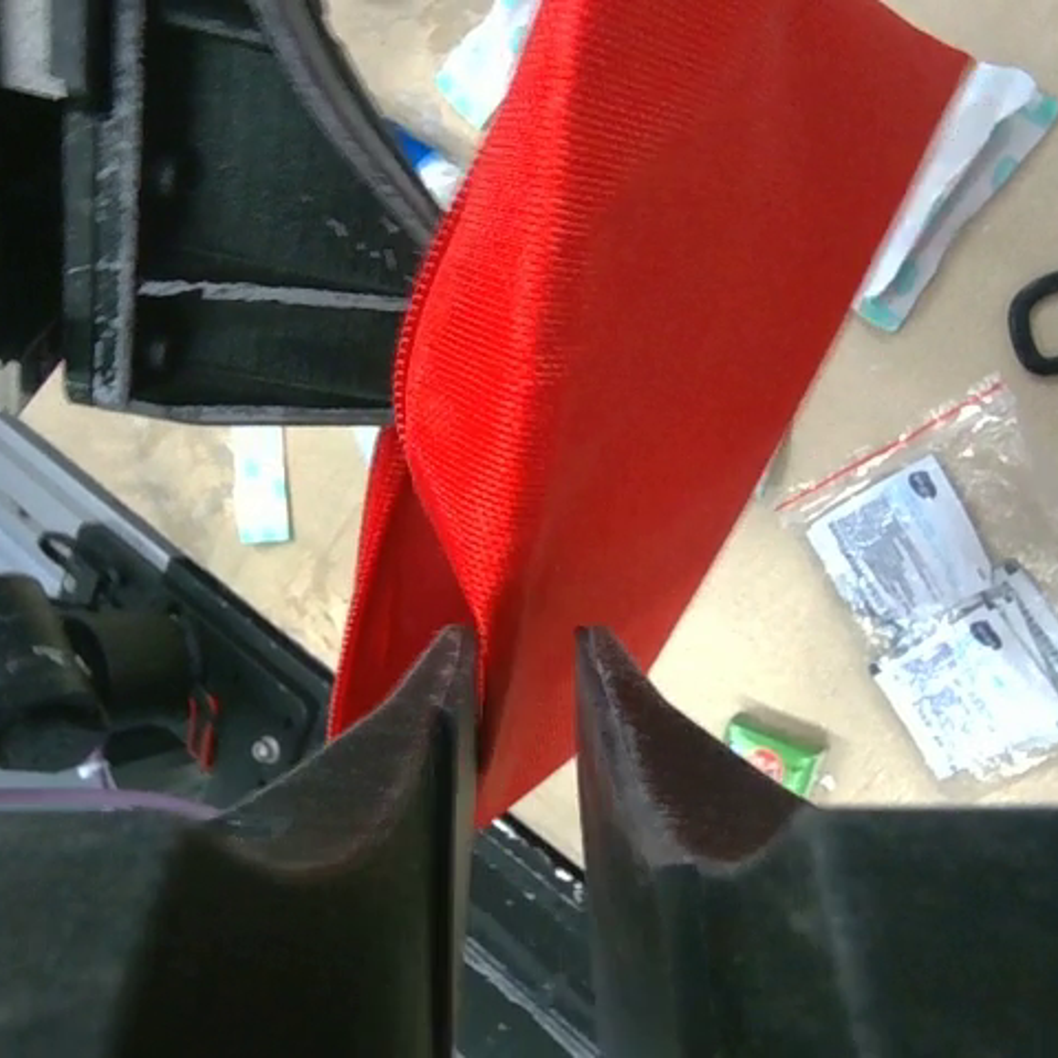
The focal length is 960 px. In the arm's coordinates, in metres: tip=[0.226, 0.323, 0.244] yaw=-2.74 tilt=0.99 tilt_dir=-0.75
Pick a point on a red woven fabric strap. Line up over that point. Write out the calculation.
Red woven fabric strap: at (664, 230)
Going straight down, the gripper lands at: (525, 642)
Error right in the picture ~ 0.023 m
Error up in the picture ~ 0.060 m
Picture right, in the arm's axes = (cos(yaw), sin(yaw)) = (cos(-2.74), sin(-2.74)) = (-0.920, -0.391)
Picture up, in the arm's axes = (-sin(yaw), cos(yaw)) = (0.391, -0.920)
Move = error right * picture right + error up * picture up = 0.023 * (-0.920, -0.391) + 0.060 * (0.391, -0.920) = (0.002, -0.064) m
Target = tip + move = (0.226, 0.323) + (0.002, -0.064) = (0.228, 0.259) m
Distance to move = sqrt(0.002**2 + (-0.064)**2) = 0.064 m
Already lined up (within 0.02 m)? 0.064 >= 0.02, so no
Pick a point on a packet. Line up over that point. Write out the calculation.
Packet: at (1021, 671)
Going straight down, the gripper lands at: (525, 642)
Error right in the picture ~ 0.051 m
Error up in the picture ~ -0.031 m
Picture right, in the arm's axes = (cos(yaw), sin(yaw)) = (cos(-2.74), sin(-2.74)) = (-0.920, -0.391)
Picture up, in the arm's axes = (-sin(yaw), cos(yaw)) = (0.391, -0.920)
Move = error right * picture right + error up * picture up = 0.051 * (-0.920, -0.391) + (-0.031) * (0.391, -0.920) = (-0.059, 0.009) m
Target = tip + move = (0.226, 0.323) + (-0.059, 0.009) = (0.167, 0.332) m
Distance to move = sqrt((-0.059)**2 + 0.009**2) = 0.060 m
Already lined up (within 0.02 m)? 0.060 >= 0.02, so no
